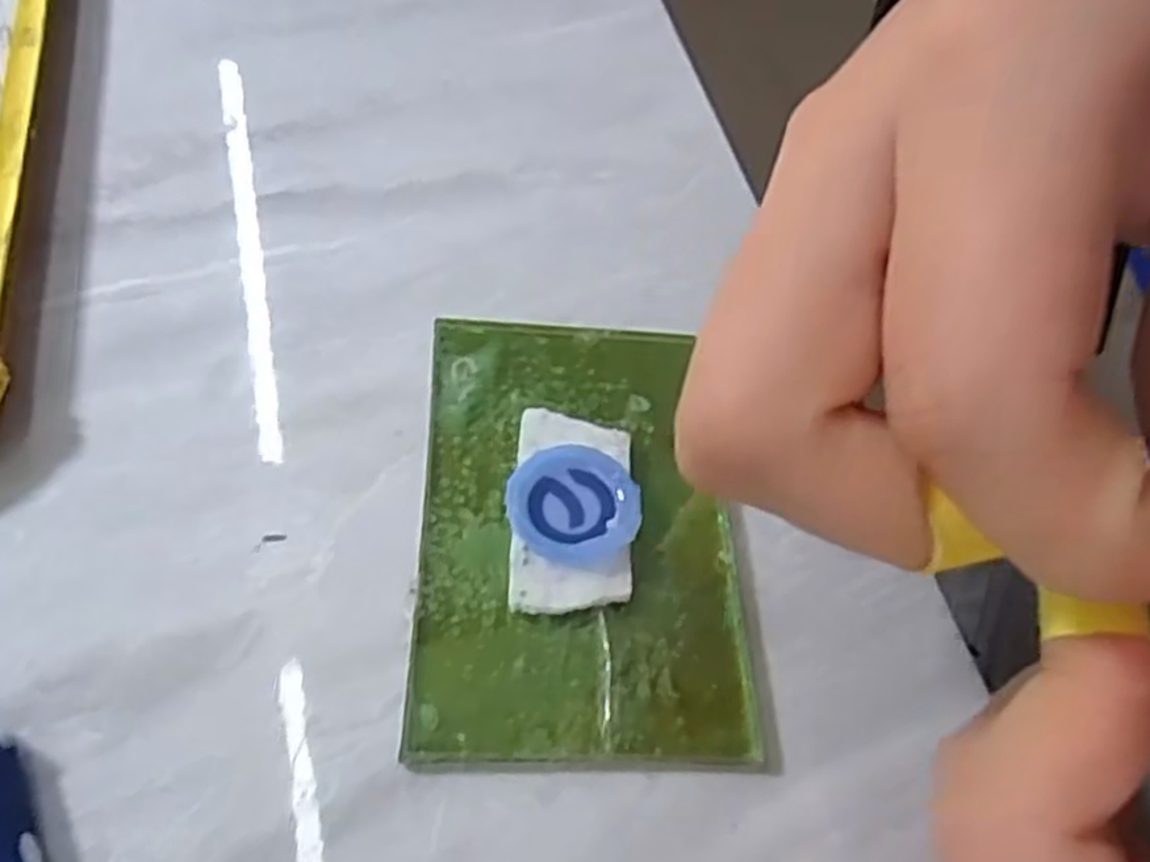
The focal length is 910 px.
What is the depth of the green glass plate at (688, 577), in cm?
19.6
